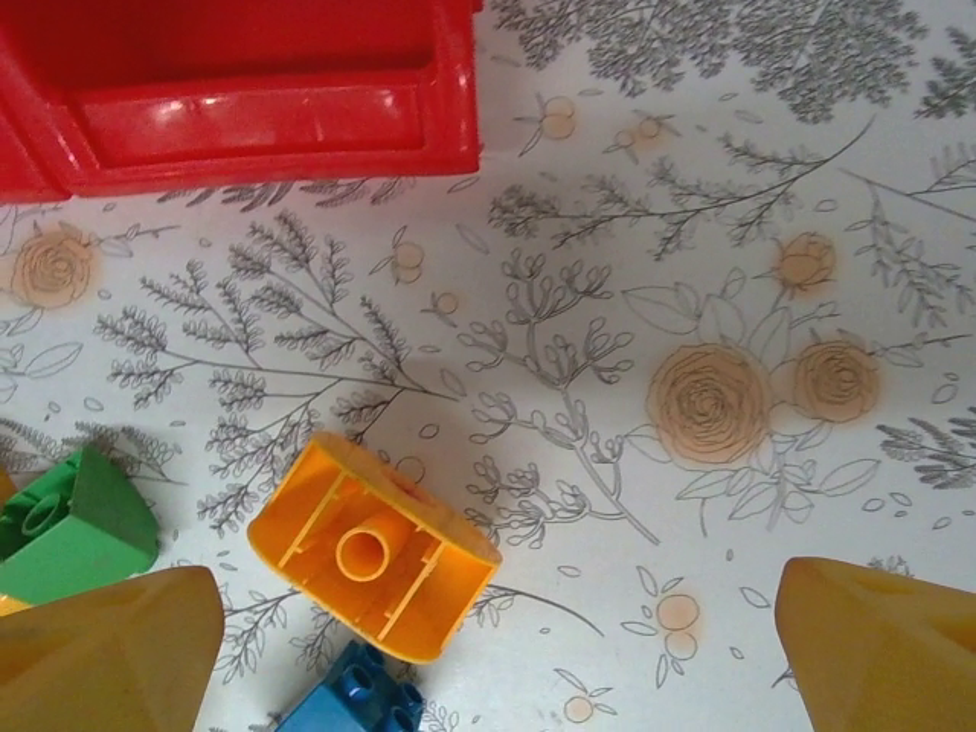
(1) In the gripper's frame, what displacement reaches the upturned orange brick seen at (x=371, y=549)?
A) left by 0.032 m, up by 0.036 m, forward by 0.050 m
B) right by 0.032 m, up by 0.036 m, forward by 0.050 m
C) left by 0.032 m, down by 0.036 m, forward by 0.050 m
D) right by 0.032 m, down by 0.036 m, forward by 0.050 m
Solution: C
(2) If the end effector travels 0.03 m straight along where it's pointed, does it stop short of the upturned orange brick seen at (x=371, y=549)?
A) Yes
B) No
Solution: A
